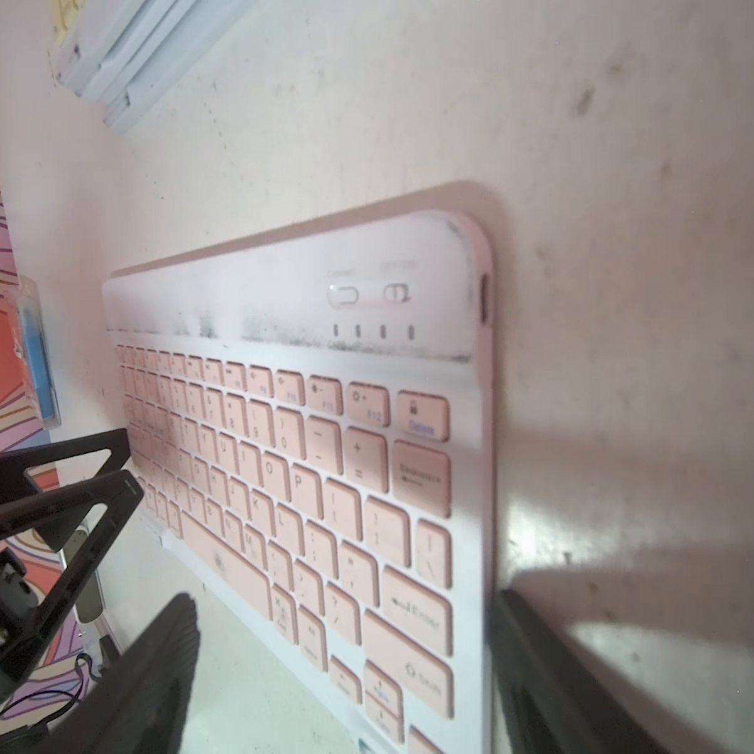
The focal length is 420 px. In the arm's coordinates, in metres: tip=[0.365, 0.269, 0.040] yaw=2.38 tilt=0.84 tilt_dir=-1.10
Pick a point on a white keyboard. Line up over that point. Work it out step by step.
White keyboard: pixel (305, 354)
Going straight down, the gripper lands at: (413, 567)
Gap right in the image ~ -0.041 m
Gap up in the image ~ 0.048 m
Image right, in the arm's axes = (cos(yaw), sin(yaw)) = (cos(2.38), sin(2.38)) = (-0.724, 0.690)
Image up, in the arm's axes = (-sin(yaw), cos(yaw)) = (-0.690, -0.724)
Move = gap right * image right + gap up * image up = -0.041 * (-0.724, 0.690) + 0.048 * (-0.690, -0.724) = (-0.003, -0.063) m
New position = tip + move = (0.365, 0.269) + (-0.003, -0.063) = (0.362, 0.206) m
Length of the move = sqrt((-0.003)**2 + (-0.063)**2) = 0.063 m
Already lined up (within 0.02 m)? 0.063 >= 0.02, so no
